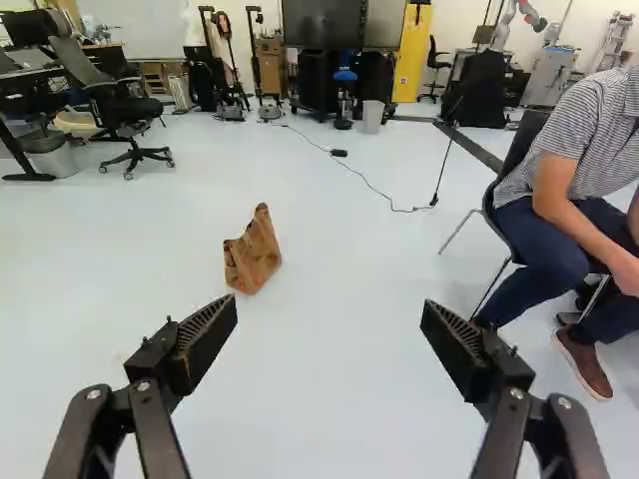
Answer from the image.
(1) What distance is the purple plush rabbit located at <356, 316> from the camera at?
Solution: not found
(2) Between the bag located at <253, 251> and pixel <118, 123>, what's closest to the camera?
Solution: the bag located at <253, 251>
